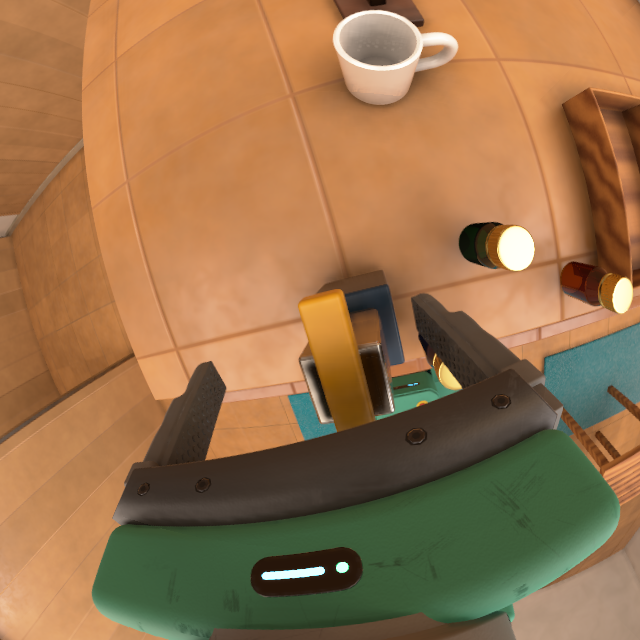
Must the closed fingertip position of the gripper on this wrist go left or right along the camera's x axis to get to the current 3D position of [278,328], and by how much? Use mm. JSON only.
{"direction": "left", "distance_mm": 35}

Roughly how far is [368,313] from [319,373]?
5.5 centimetres

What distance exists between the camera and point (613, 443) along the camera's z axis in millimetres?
1148

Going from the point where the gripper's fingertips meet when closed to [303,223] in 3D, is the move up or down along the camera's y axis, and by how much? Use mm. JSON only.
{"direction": "up", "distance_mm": 94}

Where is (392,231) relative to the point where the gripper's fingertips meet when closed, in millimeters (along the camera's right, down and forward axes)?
(63, -86, 73)

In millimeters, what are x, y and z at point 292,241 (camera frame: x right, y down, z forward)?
(-23, -67, 241)

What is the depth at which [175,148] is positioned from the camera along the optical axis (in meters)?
0.23

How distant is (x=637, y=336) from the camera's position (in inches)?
36.86

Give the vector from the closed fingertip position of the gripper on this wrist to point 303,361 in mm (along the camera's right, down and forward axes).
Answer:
(-3, 3, -37)

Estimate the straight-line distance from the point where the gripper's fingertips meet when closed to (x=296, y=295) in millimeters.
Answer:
109

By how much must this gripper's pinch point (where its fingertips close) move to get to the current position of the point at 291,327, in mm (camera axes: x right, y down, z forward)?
(-22, -7, 112)

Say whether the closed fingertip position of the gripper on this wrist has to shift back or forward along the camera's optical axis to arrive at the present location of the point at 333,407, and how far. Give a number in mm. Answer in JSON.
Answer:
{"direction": "back", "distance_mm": 42}

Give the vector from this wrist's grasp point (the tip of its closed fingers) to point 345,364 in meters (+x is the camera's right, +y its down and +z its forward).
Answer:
(0.013, 0.002, -0.049)

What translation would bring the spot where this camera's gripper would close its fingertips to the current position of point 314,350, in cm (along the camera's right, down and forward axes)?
(0.2, -0.3, -4.8)

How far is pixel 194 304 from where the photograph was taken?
0.902ft

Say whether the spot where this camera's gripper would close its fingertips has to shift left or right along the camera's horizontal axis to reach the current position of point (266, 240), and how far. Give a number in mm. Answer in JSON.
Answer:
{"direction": "left", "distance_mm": 43}

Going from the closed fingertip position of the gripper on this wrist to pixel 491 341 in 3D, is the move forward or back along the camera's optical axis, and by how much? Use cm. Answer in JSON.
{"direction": "back", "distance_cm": 6.1}

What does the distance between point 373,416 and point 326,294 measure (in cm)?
5.4

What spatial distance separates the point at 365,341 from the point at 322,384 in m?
0.02

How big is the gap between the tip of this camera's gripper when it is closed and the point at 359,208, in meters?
0.13
